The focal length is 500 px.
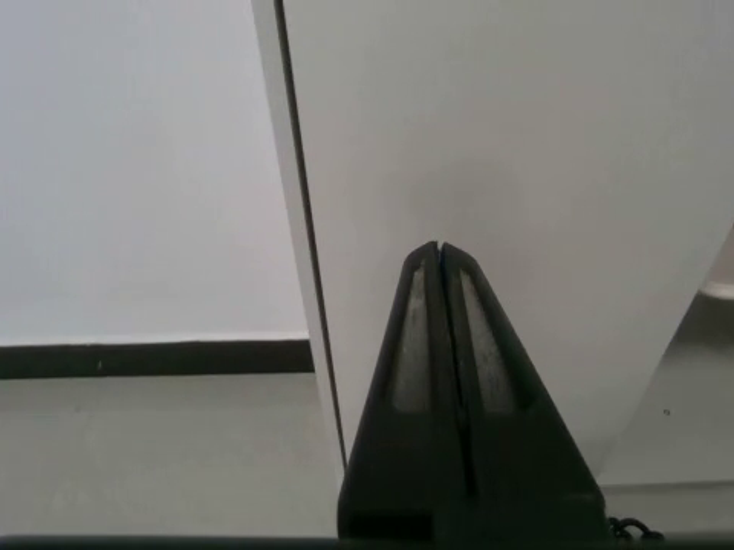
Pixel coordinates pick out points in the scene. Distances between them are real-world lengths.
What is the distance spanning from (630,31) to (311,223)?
0.17 m

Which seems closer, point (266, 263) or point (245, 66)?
point (245, 66)

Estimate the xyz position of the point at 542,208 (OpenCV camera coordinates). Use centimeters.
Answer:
(9.2, -3.5, 26.1)

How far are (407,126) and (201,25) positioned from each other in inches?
13.79

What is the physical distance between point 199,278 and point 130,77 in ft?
0.87

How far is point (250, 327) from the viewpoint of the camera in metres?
0.74

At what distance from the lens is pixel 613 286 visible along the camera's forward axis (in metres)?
0.30

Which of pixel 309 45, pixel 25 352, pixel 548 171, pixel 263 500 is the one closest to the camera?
pixel 309 45

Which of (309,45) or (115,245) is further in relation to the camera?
(115,245)

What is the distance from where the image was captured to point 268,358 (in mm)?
766

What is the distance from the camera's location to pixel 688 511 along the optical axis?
583mm

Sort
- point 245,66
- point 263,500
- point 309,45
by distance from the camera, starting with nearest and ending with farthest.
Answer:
point 309,45, point 245,66, point 263,500

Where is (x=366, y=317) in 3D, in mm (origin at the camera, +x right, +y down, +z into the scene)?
(0, 26, 307)

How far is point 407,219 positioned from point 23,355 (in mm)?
764

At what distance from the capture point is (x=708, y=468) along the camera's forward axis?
0.50 meters

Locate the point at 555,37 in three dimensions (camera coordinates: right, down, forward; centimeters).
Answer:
(7.8, -9.9, 20.5)

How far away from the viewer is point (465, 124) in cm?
22.9

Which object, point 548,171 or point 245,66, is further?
point 245,66

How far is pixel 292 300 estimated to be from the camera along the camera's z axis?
700 mm

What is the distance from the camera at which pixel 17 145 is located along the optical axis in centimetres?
57.3

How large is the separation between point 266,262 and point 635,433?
0.49m

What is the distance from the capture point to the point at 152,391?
0.79m

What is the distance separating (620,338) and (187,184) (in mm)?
484
